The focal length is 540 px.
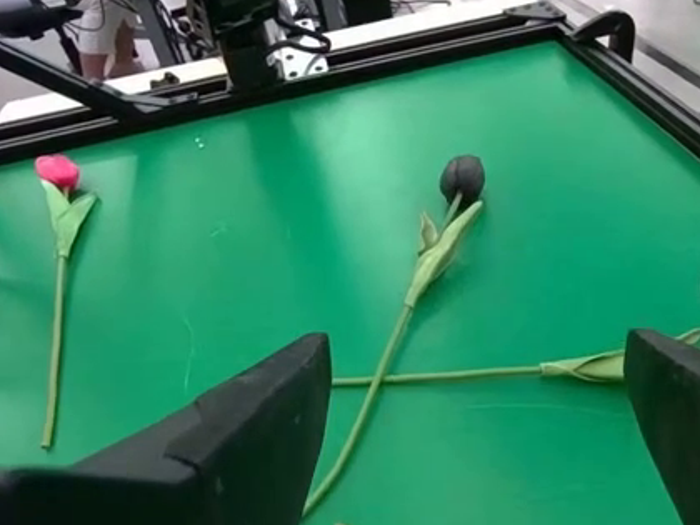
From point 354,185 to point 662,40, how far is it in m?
2.840

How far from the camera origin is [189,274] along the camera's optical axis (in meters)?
0.439

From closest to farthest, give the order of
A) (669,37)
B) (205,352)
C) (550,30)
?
(205,352) → (550,30) → (669,37)

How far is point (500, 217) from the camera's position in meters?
0.411

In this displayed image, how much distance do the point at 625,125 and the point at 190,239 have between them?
0.401 meters

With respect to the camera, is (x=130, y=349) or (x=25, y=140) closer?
(x=130, y=349)

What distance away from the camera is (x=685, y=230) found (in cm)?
35.9

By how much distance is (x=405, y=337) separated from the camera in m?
0.345

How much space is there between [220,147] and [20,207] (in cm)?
19.7

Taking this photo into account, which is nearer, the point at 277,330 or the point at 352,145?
the point at 277,330

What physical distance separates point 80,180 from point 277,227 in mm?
252

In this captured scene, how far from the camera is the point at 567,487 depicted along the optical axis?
25.2 centimetres

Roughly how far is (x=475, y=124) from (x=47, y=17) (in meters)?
2.060

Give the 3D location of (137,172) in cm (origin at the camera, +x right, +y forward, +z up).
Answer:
(-21.1, 57.6, 9.1)

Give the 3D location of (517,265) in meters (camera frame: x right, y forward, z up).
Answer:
(0.119, 0.370, -0.002)

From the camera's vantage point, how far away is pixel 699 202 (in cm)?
37.7

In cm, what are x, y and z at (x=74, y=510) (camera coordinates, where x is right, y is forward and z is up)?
(-2.1, 4.3, -1.9)

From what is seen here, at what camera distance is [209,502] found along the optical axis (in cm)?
6.3

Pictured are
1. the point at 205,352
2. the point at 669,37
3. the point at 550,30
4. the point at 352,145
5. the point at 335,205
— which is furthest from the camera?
the point at 669,37

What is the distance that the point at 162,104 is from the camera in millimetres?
644

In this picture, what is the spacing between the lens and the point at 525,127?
0.499 metres

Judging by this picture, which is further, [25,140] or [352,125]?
[25,140]

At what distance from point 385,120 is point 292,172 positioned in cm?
11.7
